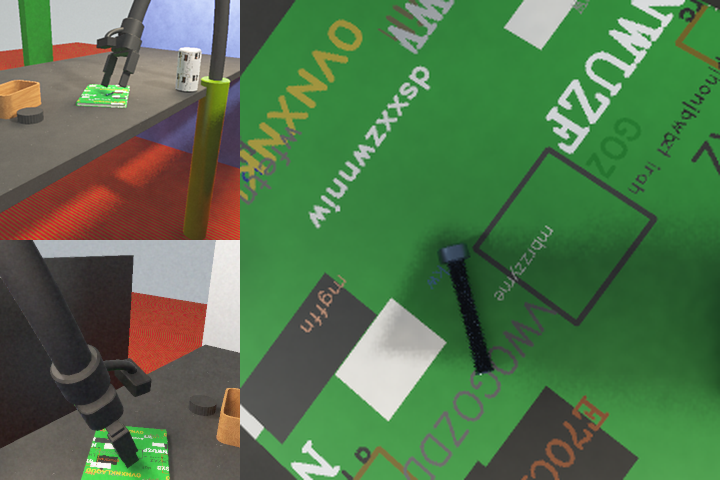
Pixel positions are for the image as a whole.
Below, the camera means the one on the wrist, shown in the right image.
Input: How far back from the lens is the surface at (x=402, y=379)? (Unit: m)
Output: 0.12 m.
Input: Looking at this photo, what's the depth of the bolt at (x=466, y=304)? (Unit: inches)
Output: 5 in.
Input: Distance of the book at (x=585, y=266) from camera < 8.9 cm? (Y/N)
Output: N.
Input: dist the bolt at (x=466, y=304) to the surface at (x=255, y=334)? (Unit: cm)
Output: 5 cm.
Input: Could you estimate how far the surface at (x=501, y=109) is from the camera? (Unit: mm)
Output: 126 mm.
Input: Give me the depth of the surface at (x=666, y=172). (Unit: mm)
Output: 121 mm.
